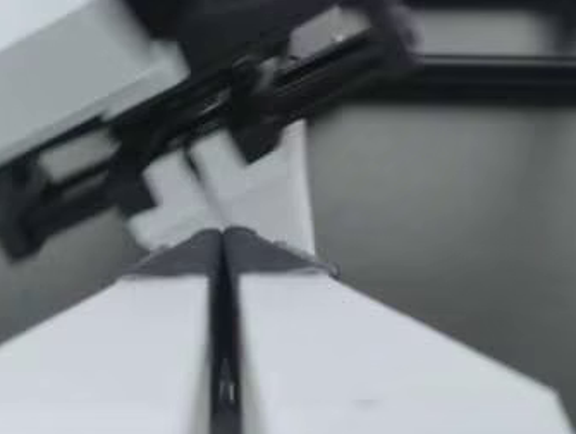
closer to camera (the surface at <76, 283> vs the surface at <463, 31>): The surface at <76, 283>
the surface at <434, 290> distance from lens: 58.2 cm
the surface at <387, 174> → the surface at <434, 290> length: 11.1 cm
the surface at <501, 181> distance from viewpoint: 67.1 cm
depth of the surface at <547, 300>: 57.9 cm
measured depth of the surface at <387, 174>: 67.1 cm
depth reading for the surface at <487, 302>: 57.6 cm
